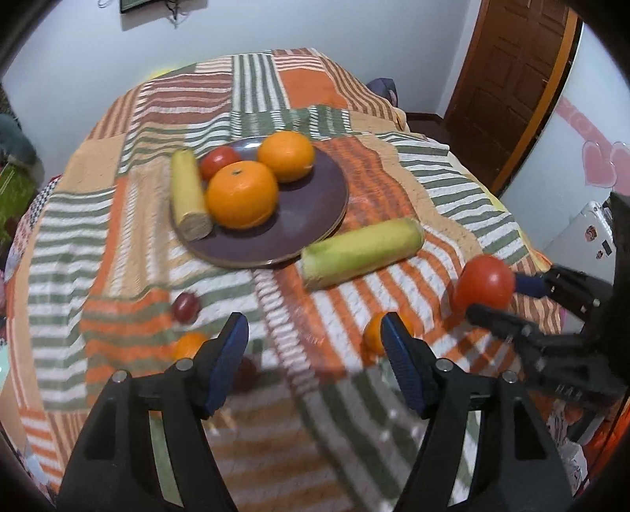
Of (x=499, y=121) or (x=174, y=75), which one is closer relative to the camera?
(x=174, y=75)

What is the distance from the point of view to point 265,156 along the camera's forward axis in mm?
229

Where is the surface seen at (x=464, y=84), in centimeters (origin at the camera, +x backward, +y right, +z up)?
(-133.0, 121.9, 139.8)

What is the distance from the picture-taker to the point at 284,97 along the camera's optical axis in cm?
37.8

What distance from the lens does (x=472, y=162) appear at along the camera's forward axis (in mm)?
1512

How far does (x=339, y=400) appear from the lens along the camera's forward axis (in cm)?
14.0

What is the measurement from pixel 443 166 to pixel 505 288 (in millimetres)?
269

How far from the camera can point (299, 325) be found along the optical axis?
0.17 m

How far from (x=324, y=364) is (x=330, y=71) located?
0.60m

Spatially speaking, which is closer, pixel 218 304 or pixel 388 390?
pixel 388 390

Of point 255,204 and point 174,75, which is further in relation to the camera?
point 174,75

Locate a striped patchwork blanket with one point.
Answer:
(276, 79)

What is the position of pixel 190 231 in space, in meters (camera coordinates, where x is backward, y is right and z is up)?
(-0.196, -0.112, 0.020)

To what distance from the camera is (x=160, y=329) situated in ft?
0.51

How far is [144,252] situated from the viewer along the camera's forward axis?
18.5cm

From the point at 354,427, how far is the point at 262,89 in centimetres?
51.8

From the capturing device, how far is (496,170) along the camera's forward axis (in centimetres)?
145.3

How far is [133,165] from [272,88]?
0.30 metres
